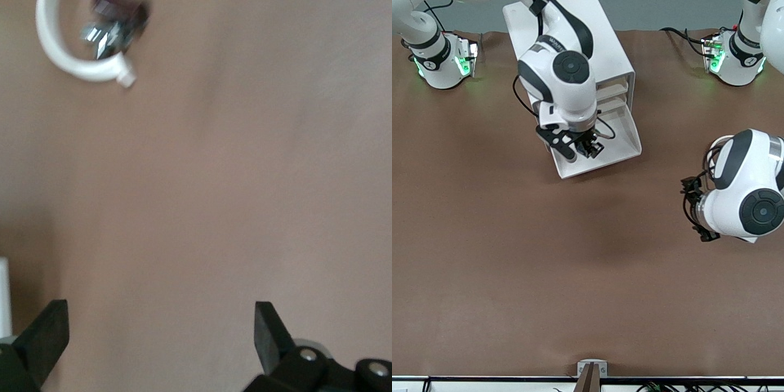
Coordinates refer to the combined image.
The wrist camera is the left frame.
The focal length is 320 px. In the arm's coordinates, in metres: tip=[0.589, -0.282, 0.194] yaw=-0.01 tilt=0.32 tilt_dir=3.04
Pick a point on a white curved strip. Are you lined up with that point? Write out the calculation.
White curved strip: pixel (73, 66)
Going straight down, the gripper lands at: (228, 244)
Gap right in the picture ≈ -0.180 m
Gap up in the picture ≈ 0.210 m
Picture right, in the arm's axes = (cos(yaw), sin(yaw)) = (cos(-0.01), sin(-0.01)) = (1.000, -0.010)
Picture up, in the arm's axes = (-sin(yaw), cos(yaw)) = (0.010, 1.000)
Move = gap right * picture right + gap up * picture up = -0.180 * (1.000, -0.010) + 0.210 * (0.010, 1.000) = (-0.178, 0.212) m
New position = tip + move = (0.589, -0.282) + (-0.178, 0.212) = (0.411, -0.070) m
Distance to move = sqrt((-0.178)^2 + 0.212^2) = 0.277 m
Lined up (within 0.02 m)? 0.277 >= 0.02, so no
